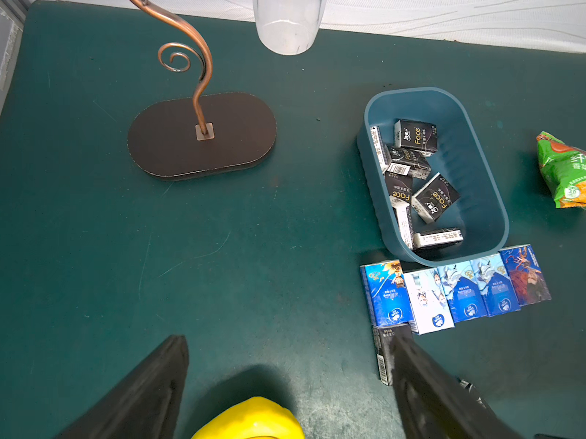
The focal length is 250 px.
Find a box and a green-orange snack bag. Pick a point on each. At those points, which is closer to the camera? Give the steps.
Box: pixel (384, 281), depth ≈ 32.7 cm
Green-orange snack bag: pixel (577, 177), depth ≈ 36.3 cm
Comparison: 32.7 < 36.3
Closer: box
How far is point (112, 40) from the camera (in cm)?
40.6
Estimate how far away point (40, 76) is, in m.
0.379
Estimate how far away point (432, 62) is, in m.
0.462
